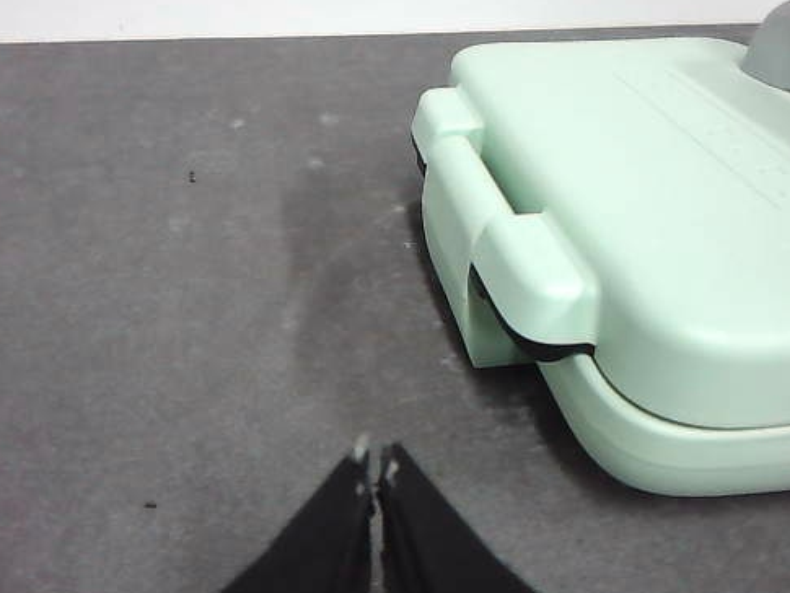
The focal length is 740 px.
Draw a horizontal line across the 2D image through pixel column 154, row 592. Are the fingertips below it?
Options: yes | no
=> no
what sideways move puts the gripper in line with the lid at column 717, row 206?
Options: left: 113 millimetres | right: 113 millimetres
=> right: 113 millimetres
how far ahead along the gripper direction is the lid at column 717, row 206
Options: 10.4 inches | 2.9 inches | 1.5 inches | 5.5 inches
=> 5.5 inches
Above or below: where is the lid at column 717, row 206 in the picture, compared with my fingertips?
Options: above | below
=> above
